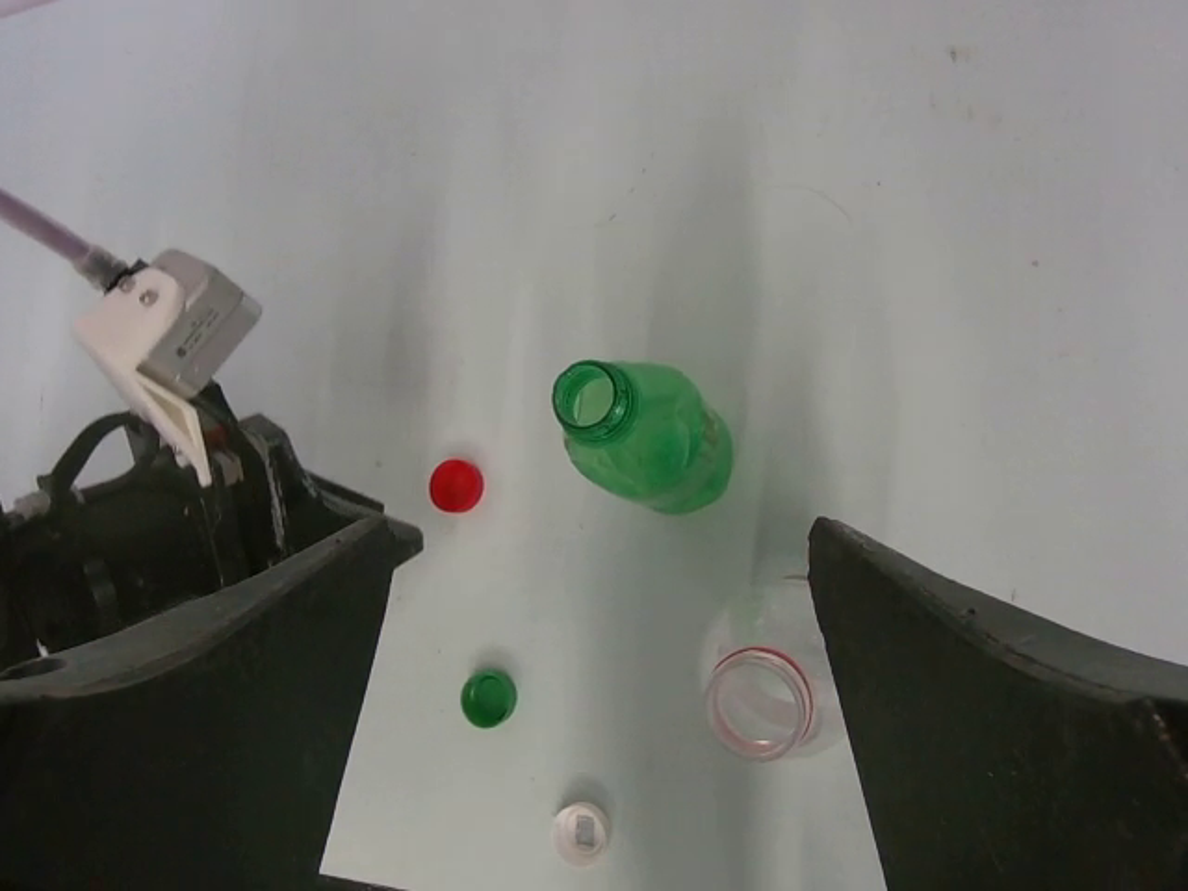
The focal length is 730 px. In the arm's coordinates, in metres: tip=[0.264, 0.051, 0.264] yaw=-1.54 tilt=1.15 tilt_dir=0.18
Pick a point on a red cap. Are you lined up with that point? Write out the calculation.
Red cap: at (455, 483)
Where the gripper would land, going straight down: (762, 589)
Error right in the picture ≈ -0.180 m
Error up in the picture ≈ 0.068 m
Picture right, in the arm's axes = (cos(yaw), sin(yaw)) = (cos(-1.54), sin(-1.54)) = (0.031, -1.000)
Picture up, in the arm's axes = (-sin(yaw), cos(yaw)) = (1.000, 0.031)
Move = error right · picture right + error up · picture up = -0.180 · (0.031, -1.000) + 0.068 · (1.000, 0.031) = (0.062, 0.182) m
Target = tip + move = (0.264, 0.051) + (0.062, 0.182) = (0.326, 0.233) m
Distance to move = √(0.062² + 0.182²) = 0.192 m
Lined up (within 0.02 m)? 0.192 ≥ 0.02, so no
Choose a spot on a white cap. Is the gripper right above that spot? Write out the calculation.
White cap: at (580, 826)
Where the gripper would land, going straight down: (762, 589)
Error right in the picture ≈ -0.104 m
Error up in the picture ≈ -0.124 m
Picture right, in the arm's axes = (cos(yaw), sin(yaw)) = (cos(-1.54), sin(-1.54)) = (0.031, -1.000)
Picture up, in the arm's axes = (-sin(yaw), cos(yaw)) = (1.000, 0.031)
Move = error right · picture right + error up · picture up = -0.104 · (0.031, -1.000) + (-0.124) · (1.000, 0.031) = (-0.127, 0.100) m
Target = tip + move = (0.264, 0.051) + (-0.127, 0.100) = (0.137, 0.151) m
Distance to move = √((-0.127)² + 0.100²) = 0.162 m
Lined up (within 0.02 m)? 0.162 ≥ 0.02, so no
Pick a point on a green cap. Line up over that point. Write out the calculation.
Green cap: at (489, 695)
Where the gripper would land, going straight down: (762, 589)
Error right in the picture ≈ -0.157 m
Error up in the picture ≈ -0.056 m
Picture right, in the arm's axes = (cos(yaw), sin(yaw)) = (cos(-1.54), sin(-1.54)) = (0.031, -1.000)
Picture up, in the arm's axes = (-sin(yaw), cos(yaw)) = (1.000, 0.031)
Move = error right · picture right + error up · picture up = -0.157 · (0.031, -1.000) + (-0.056) · (1.000, 0.031) = (-0.061, 0.155) m
Target = tip + move = (0.264, 0.051) + (-0.061, 0.155) = (0.203, 0.206) m
Distance to move = √((-0.061)² + 0.155²) = 0.167 m
Already lined up (within 0.02 m)? 0.167 ≥ 0.02, so no
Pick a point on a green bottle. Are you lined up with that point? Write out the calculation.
Green bottle: at (645, 437)
Where the gripper would land, going straight down: (762, 589)
Error right in the picture ≈ -0.022 m
Error up in the picture ≈ 0.051 m
Picture right, in the arm's axes = (cos(yaw), sin(yaw)) = (cos(-1.54), sin(-1.54)) = (0.031, -1.000)
Picture up, in the arm's axes = (-sin(yaw), cos(yaw)) = (1.000, 0.031)
Move = error right · picture right + error up · picture up = -0.022 · (0.031, -1.000) + 0.051 · (1.000, 0.031) = (0.050, 0.024) m
Target = tip + move = (0.264, 0.051) + (0.050, 0.024) = (0.314, 0.075) m
Distance to move = √(0.050² + 0.024²) = 0.055 m
Lined up (within 0.02 m)? 0.055 ≥ 0.02, so no
